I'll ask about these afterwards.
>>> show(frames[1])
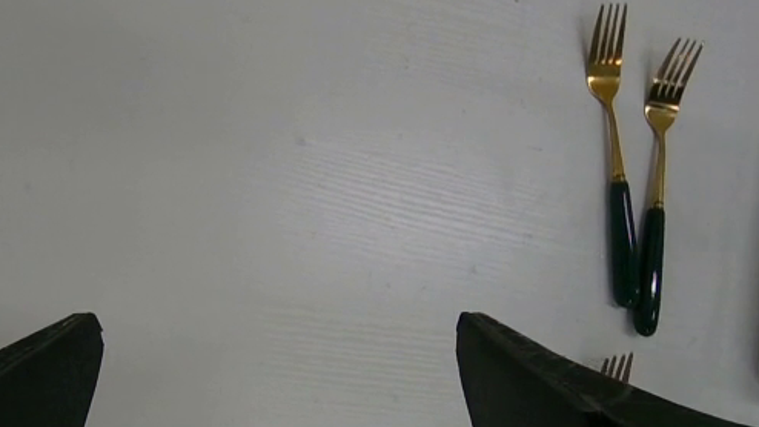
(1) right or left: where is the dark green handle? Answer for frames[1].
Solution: Right
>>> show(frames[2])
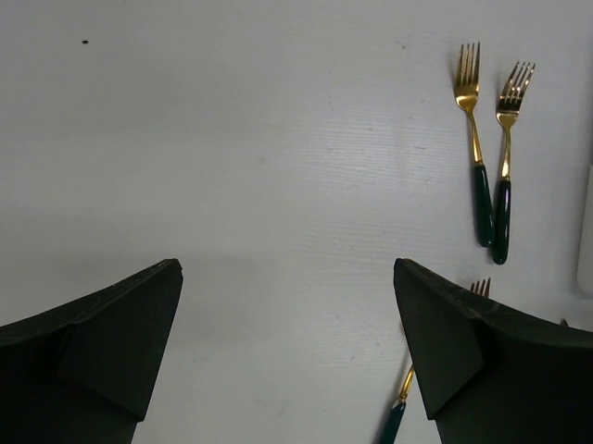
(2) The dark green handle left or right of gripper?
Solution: Right
